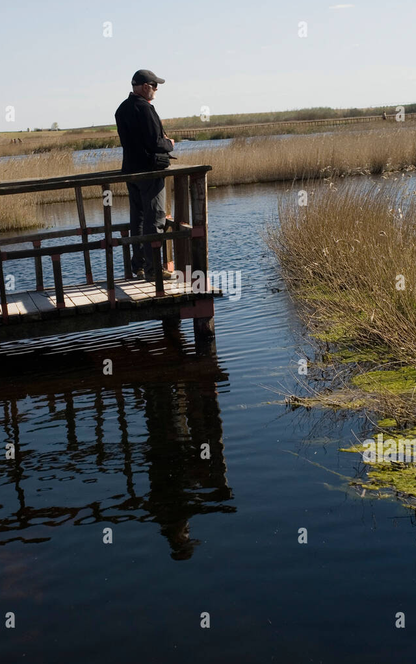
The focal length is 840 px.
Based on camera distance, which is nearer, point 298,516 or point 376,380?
point 298,516

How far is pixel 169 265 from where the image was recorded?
9984 mm

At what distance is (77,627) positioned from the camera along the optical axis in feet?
13.0

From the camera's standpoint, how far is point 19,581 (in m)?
4.40

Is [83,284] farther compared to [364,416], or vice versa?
[83,284]

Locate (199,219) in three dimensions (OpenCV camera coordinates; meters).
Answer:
(-0.09, -1.10, 8.15)

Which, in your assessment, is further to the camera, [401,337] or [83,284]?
[83,284]

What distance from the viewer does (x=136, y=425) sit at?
661 centimetres

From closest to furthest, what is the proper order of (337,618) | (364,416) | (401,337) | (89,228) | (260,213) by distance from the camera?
(337,618)
(364,416)
(401,337)
(89,228)
(260,213)

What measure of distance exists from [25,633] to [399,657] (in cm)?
171

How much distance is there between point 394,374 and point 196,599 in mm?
3541

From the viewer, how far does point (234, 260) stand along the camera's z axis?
47.0ft

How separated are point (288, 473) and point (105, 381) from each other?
2.86 m

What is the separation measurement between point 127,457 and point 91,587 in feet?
5.66

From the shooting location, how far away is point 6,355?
29.9 ft

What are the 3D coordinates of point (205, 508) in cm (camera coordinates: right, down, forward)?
(-1, 107, 509)

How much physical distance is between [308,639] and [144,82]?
5.93m

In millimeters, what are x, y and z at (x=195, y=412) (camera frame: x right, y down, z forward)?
(-103, 655, 6813)

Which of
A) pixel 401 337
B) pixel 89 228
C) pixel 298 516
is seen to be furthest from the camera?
pixel 89 228

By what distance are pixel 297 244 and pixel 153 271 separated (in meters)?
3.48

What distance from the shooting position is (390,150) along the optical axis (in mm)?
25567

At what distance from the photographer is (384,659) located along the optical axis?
11.7 ft

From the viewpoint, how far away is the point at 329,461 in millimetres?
5581
